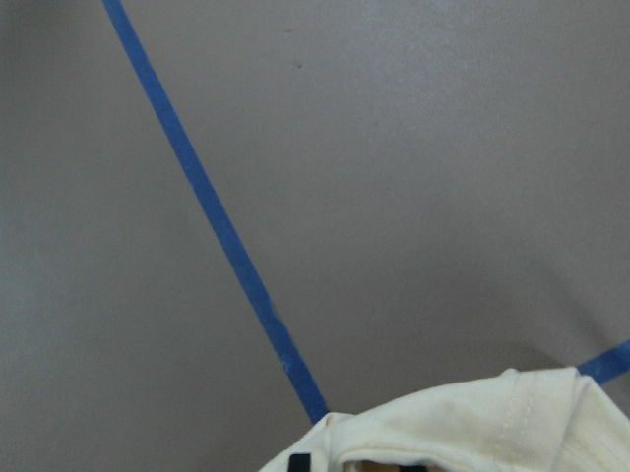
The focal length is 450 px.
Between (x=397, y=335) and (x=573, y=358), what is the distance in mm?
70

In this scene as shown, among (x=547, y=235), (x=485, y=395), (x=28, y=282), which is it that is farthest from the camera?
(x=28, y=282)

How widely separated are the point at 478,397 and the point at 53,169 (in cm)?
24.9

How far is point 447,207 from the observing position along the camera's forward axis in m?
0.20

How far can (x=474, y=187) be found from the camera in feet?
0.66

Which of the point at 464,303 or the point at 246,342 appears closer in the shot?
the point at 464,303

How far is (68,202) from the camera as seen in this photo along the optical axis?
10.01 inches

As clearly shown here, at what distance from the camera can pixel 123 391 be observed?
228 millimetres

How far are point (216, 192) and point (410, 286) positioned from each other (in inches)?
4.25

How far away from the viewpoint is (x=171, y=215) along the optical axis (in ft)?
0.78

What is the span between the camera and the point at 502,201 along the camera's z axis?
7.81 inches

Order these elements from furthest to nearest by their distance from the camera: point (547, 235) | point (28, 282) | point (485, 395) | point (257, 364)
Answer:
point (28, 282) → point (257, 364) → point (547, 235) → point (485, 395)

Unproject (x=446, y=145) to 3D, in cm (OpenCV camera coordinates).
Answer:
(6.0, -4.1, 20.8)

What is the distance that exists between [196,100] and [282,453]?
7.10 inches

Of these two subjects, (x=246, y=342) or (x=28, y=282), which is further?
(x=28, y=282)

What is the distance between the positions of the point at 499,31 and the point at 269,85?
11.3 centimetres

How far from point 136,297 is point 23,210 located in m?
0.09

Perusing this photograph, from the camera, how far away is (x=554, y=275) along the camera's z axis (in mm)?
189

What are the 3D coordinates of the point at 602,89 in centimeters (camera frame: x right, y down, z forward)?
(12.3, -6.2, 19.5)

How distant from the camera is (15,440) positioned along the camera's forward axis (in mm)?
239

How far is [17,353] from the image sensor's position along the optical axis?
247mm

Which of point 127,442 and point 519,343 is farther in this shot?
point 127,442

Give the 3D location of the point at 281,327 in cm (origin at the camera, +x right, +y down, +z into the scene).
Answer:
(-1.6, 4.4, 21.3)
